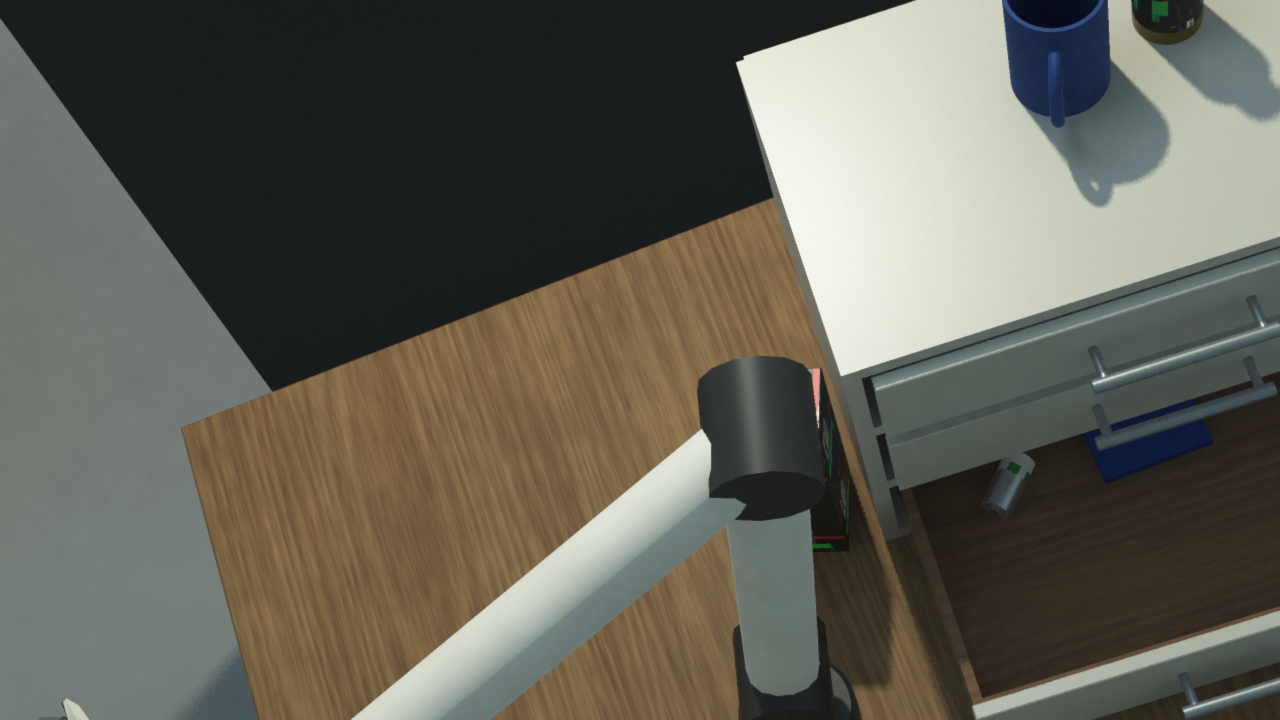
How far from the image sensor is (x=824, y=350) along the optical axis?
79.62 inches

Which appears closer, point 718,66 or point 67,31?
point 67,31

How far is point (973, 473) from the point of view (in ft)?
6.675

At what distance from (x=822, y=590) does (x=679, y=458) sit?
1.812ft

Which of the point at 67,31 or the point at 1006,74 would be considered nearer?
the point at 1006,74

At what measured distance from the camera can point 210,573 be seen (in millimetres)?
3180

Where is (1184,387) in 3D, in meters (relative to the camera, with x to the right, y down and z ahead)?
(0.415, 0.021, 1.902)

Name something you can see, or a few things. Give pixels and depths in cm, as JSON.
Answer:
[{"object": "mug", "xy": [1058, 56], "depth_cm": 174.3}]

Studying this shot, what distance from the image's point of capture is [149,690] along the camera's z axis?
122.94 inches

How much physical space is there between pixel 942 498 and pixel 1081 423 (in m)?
0.163

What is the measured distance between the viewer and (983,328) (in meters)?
1.767

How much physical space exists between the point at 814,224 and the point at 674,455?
1.207ft

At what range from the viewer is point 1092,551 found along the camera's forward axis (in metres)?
1.985

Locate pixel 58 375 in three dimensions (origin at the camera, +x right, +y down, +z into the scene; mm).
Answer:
(-782, 21, 3358)

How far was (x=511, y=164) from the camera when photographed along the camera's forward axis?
261.1 centimetres

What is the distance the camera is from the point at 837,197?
1.838 metres

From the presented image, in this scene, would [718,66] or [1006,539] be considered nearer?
[1006,539]

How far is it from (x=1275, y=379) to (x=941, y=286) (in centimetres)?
38.5
